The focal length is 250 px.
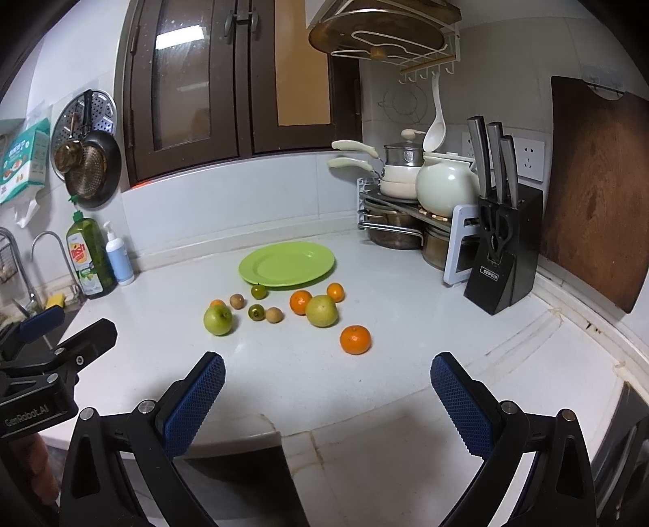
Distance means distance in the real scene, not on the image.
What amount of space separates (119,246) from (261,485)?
65.8 centimetres

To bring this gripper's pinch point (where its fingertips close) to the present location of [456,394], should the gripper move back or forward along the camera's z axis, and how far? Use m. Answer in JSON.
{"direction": "back", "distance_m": 0.047}

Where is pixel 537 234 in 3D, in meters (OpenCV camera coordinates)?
(0.388, -0.081, 0.336)

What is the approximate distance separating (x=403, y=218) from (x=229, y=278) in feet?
1.48

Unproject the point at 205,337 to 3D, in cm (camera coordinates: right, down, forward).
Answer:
(-20.4, 10.0, 37.4)

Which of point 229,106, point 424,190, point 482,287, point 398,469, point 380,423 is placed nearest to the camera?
point 398,469

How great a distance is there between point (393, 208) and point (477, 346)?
0.40m

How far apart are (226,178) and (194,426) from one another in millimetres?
676

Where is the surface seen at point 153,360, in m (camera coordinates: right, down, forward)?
(-0.282, 0.134, 0.318)

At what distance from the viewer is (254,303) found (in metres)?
0.46

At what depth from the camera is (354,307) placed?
0.44 metres

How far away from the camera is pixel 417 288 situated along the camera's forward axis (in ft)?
1.58

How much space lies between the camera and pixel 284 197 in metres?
0.70

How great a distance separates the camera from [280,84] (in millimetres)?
590

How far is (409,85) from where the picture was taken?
53.7 cm

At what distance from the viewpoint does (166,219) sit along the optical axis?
599mm

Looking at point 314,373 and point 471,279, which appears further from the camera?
point 471,279

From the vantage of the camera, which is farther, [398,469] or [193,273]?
[193,273]

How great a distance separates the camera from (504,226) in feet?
1.02

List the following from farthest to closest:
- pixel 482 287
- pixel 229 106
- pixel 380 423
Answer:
pixel 229 106 > pixel 482 287 > pixel 380 423

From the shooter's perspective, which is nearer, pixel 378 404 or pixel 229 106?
pixel 378 404

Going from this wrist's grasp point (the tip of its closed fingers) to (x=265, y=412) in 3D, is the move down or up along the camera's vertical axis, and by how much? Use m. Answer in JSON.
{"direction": "down", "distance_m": 0.122}

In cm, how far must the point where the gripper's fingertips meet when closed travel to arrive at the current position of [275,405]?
19.1

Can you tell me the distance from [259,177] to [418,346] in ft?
1.93

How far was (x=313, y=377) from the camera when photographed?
12.06 inches

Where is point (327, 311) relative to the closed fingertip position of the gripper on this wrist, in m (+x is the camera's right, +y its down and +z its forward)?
(-0.002, 0.013, 0.244)

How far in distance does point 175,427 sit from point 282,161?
70.2cm
